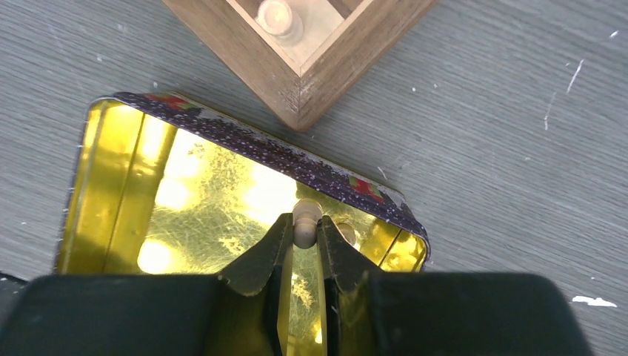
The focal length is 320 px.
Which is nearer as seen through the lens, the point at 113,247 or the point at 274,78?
the point at 274,78

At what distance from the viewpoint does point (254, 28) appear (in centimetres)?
15.2

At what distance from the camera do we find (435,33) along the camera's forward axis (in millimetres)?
170

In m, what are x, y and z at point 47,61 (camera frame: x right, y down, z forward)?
(-0.154, -0.071, 0.186)

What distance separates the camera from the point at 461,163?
0.190m

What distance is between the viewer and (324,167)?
17.7cm

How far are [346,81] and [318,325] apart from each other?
0.167 metres

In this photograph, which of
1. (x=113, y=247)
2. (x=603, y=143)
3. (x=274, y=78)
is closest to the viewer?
(x=274, y=78)

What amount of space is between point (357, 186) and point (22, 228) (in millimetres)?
233

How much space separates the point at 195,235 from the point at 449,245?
166 mm

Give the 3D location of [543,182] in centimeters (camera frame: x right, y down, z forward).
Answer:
(14.0, 0.0, 19.0)

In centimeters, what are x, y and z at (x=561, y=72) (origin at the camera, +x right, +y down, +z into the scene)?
(13.6, -5.9, 17.2)

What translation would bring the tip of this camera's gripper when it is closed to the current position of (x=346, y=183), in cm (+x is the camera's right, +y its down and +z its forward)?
(2.1, -1.7, 1.5)

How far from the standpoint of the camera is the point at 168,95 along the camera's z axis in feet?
0.580

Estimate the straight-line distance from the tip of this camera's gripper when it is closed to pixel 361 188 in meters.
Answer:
0.038

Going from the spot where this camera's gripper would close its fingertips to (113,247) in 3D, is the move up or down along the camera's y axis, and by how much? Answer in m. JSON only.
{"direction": "down", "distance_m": 0.026}

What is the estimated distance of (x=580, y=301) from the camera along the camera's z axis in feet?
0.697

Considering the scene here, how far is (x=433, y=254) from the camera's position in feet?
0.685

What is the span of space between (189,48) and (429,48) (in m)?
0.132

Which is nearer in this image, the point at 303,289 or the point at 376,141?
the point at 376,141

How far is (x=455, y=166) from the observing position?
7.50 inches

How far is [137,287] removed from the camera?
33 mm

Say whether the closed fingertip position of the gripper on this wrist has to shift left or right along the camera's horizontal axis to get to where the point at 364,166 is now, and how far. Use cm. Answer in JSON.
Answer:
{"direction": "right", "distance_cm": 3.6}

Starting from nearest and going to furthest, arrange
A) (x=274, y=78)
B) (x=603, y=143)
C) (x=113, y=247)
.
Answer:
(x=274, y=78) < (x=603, y=143) < (x=113, y=247)

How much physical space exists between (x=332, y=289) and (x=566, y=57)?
0.192 meters

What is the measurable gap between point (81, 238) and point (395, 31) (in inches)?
7.68

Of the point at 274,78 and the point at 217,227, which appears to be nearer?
the point at 274,78
